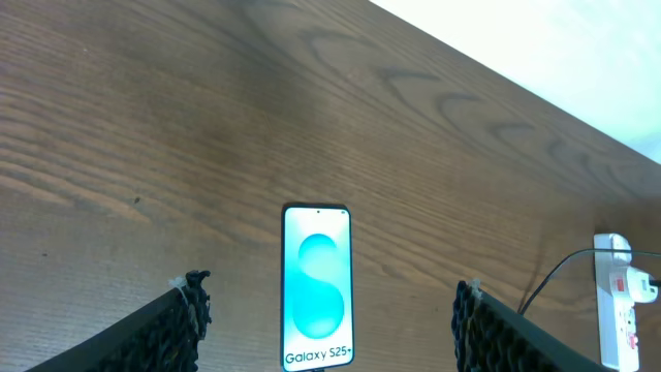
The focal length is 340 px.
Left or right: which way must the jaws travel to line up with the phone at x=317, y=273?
For the phone at x=317, y=273, it's left.

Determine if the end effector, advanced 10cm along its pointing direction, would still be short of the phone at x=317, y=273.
Yes

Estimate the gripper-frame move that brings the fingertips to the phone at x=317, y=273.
Move 1.6cm left, 15.5cm down and 19.4cm forward.

